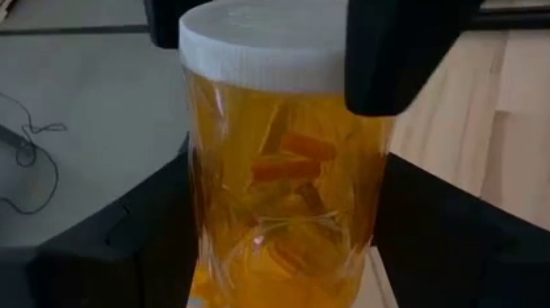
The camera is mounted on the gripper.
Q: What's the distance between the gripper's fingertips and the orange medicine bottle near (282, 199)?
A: 3.2 cm
